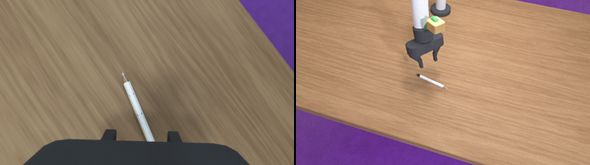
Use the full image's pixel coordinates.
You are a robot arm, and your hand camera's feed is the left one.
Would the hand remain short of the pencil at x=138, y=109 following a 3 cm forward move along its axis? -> Yes
